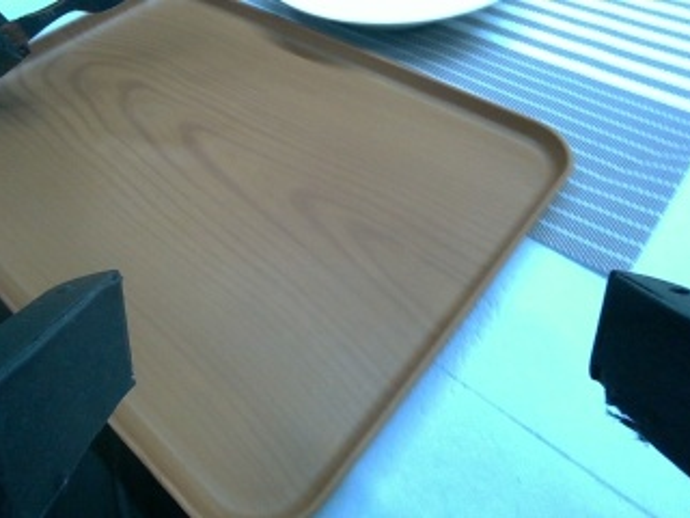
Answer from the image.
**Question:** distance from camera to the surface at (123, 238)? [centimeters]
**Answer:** The z-distance from the camera to the surface at (123, 238) is 24.5 centimeters.

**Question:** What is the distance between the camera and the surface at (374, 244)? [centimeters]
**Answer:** From where the picture was taken, the surface at (374, 244) is about 24.1 centimeters away.

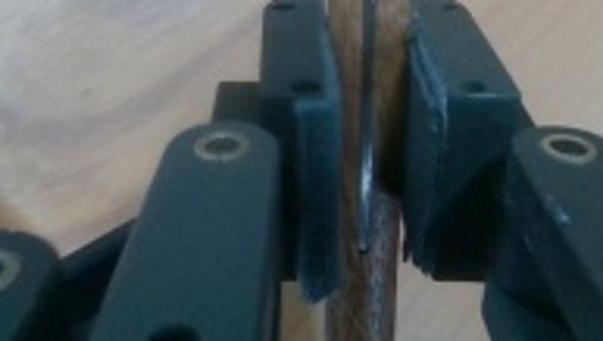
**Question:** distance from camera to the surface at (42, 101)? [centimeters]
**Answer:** The z-distance from the camera to the surface at (42, 101) is 12.8 centimeters.

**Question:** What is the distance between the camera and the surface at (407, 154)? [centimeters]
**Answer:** From where the picture was taken, the surface at (407, 154) is about 9.6 centimeters away.

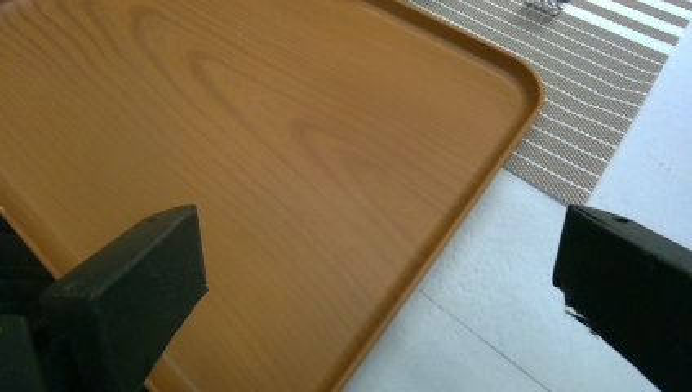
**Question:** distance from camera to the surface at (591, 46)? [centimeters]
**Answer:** The z-distance from the camera to the surface at (591, 46) is 24.8 centimeters.

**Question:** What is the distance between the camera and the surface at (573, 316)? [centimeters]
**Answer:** From where the picture was taken, the surface at (573, 316) is about 17.0 centimeters away.

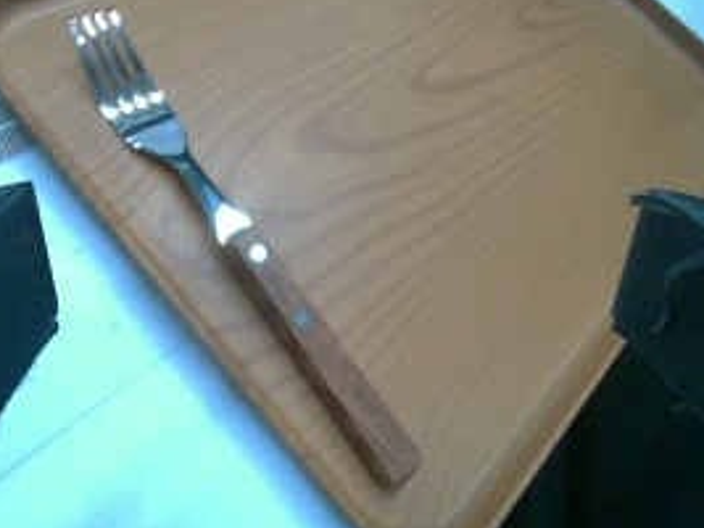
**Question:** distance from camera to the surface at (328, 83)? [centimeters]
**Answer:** The z-distance from the camera to the surface at (328, 83) is 26.0 centimeters.

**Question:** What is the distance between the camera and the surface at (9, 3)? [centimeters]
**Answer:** From where the picture was taken, the surface at (9, 3) is about 21.0 centimeters away.

